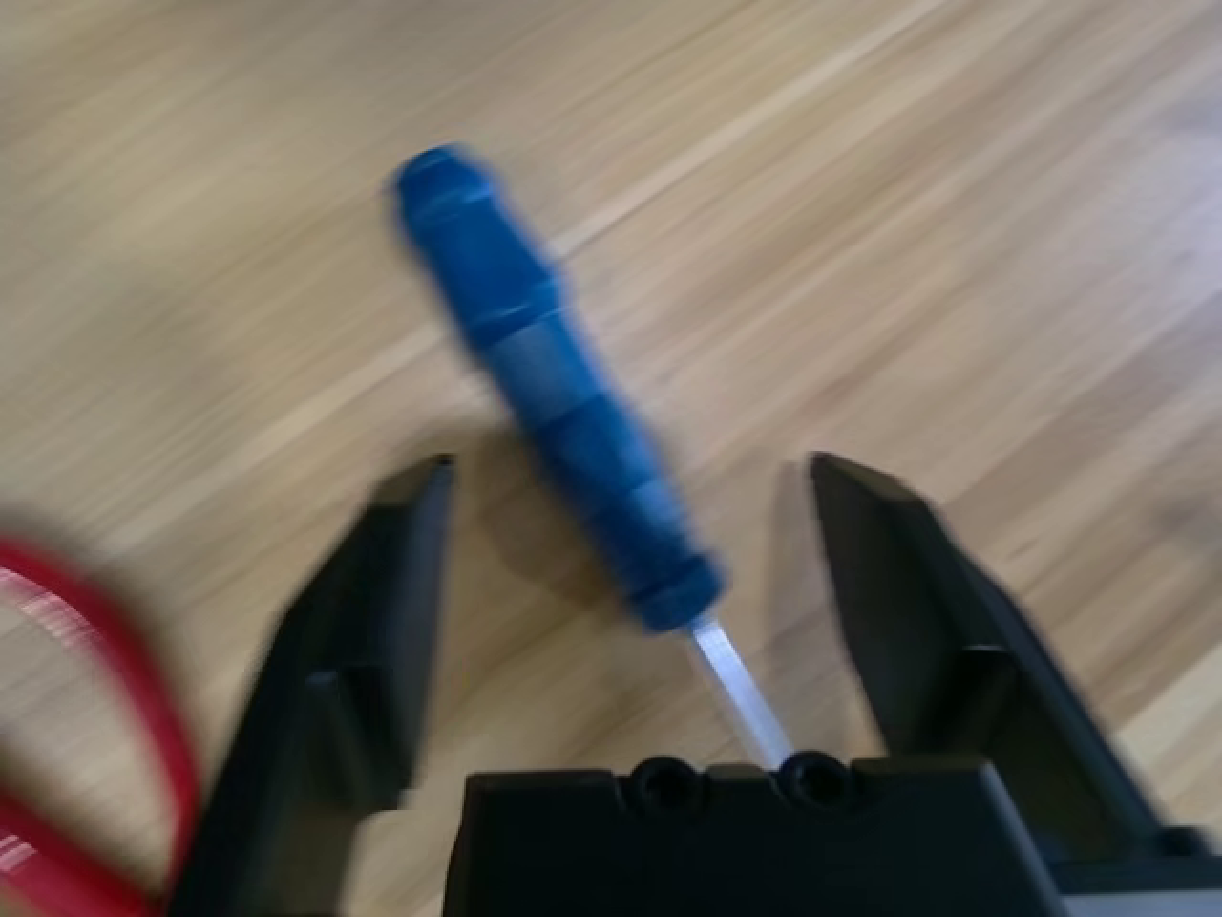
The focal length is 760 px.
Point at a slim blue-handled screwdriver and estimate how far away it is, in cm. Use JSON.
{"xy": [562, 411], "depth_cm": 10.9}
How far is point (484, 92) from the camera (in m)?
0.13
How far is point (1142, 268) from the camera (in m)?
0.14
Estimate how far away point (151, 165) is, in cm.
12.5
